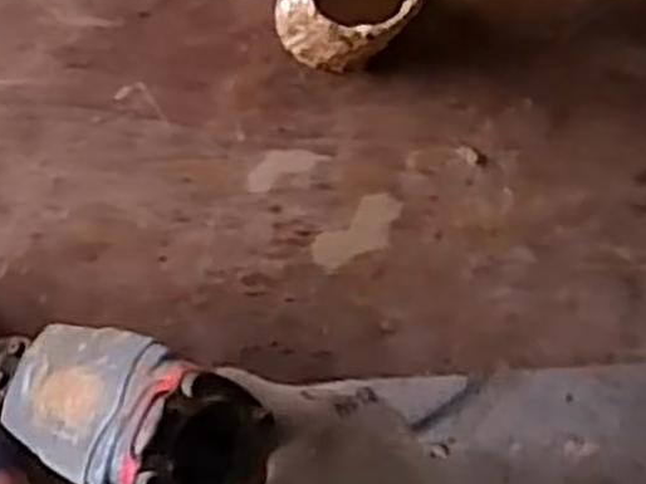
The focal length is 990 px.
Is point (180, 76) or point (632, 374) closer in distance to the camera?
point (180, 76)

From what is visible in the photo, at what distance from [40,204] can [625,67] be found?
33.9 cm

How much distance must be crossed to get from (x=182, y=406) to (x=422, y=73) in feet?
0.954

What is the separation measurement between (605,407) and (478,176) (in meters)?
0.896

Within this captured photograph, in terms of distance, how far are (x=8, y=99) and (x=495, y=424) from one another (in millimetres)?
978

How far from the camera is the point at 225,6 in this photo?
55.1cm

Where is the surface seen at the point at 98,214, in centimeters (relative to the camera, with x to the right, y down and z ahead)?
(-12.3, -1.5, 54.0)

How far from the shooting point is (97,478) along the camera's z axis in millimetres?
344

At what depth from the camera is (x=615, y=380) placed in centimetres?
137.5

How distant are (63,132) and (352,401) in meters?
0.238

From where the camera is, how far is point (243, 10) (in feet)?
1.814

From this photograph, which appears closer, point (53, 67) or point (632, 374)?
point (53, 67)

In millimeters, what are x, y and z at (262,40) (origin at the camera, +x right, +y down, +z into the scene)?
(-34, -113, 554)

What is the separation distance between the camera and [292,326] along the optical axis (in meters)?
0.558

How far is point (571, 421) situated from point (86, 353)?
1.103 meters

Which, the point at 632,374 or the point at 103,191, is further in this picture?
the point at 632,374

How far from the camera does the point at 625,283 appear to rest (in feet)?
1.927

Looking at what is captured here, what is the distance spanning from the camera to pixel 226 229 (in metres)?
0.552

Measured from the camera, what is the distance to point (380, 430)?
42.3cm

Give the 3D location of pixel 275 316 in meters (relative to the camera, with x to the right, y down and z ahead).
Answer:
(-0.026, 0.041, 0.556)

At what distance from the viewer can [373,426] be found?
42.3 cm
